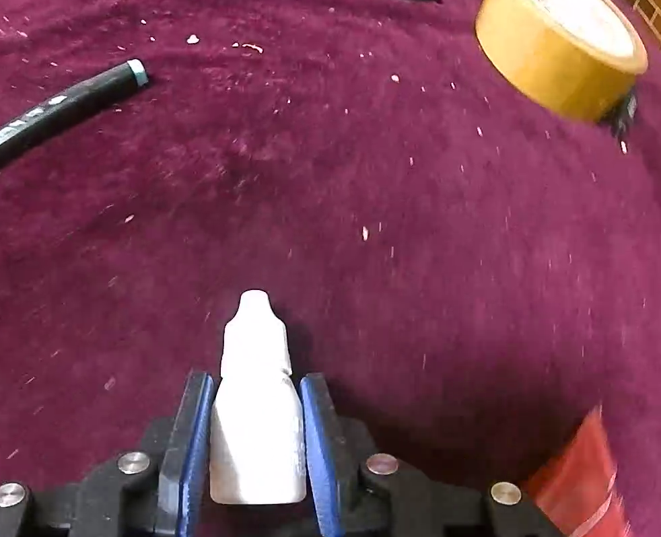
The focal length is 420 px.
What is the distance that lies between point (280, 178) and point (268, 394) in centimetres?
9.6

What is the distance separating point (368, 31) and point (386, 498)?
237 millimetres

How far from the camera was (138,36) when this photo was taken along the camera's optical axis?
0.203 meters

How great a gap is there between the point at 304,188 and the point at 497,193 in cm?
8.9

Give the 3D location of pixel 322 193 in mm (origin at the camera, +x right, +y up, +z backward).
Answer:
(-3, 31, -169)

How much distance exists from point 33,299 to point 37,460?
0.217ft

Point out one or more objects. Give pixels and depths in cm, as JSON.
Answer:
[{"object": "black marker", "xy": [24, 135], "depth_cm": 15.9}, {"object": "small white dropper bottle", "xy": [256, 419], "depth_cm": 10.2}, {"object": "yellow tape roll", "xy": [563, 41], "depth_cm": 17.2}]

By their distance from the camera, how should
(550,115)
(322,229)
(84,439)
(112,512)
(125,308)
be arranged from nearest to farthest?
(112,512) → (84,439) → (125,308) → (322,229) → (550,115)

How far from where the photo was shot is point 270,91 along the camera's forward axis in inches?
7.47

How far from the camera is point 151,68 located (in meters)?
0.191

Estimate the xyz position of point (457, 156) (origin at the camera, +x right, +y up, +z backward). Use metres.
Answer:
(0.061, 0.052, -0.186)

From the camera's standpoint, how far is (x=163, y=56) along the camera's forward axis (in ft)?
0.645

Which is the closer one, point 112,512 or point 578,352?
point 112,512

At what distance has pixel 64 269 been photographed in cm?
14.3

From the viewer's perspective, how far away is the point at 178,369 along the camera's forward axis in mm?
135

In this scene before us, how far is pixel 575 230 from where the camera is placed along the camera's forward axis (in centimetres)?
17.8

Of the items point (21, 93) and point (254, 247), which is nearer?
point (254, 247)

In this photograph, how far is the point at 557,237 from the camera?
0.574ft
